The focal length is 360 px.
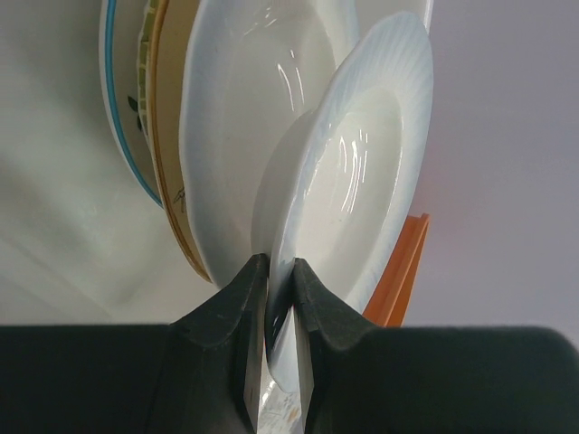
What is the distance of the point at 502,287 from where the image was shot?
0.68 metres

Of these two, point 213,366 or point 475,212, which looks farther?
point 475,212

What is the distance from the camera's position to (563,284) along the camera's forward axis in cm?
59.2

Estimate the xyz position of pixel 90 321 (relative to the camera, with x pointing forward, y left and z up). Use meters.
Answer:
(0.252, 0.137, -0.073)

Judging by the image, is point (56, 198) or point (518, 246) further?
point (518, 246)

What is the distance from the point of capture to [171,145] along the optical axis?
0.15 m

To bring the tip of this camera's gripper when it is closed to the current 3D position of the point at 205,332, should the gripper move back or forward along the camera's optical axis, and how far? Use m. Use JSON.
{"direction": "back", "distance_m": 0.077}

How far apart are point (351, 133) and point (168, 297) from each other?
224mm

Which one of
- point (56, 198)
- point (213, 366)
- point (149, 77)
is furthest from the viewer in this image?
point (56, 198)

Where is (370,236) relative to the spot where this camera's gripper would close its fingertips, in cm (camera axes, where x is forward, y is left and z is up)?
(7.5, -5.7, 0.8)

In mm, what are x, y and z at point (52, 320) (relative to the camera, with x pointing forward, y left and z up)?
(226, 148, -64)

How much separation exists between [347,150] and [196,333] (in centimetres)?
14.6

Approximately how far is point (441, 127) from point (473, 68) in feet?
0.31

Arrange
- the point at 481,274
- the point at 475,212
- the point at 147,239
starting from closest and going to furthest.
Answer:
the point at 147,239 → the point at 475,212 → the point at 481,274

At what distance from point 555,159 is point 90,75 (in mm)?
499

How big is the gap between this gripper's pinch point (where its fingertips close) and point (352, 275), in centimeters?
8.1

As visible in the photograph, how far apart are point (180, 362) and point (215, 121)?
10.0 cm

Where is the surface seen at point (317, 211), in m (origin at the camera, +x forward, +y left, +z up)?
(0.188, -0.019, 0.005)

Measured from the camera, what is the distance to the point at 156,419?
31 millimetres

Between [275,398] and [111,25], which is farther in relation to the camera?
[275,398]

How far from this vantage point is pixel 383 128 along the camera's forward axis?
19.8cm

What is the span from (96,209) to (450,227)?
57.5cm

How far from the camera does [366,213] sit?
0.22 m

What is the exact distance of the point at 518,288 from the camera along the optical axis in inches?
26.02

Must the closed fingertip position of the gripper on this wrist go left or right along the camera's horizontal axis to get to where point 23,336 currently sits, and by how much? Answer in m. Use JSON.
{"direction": "left", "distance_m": 0.023}

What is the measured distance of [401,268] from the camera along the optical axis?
1.516ft

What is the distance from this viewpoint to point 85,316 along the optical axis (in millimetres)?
247
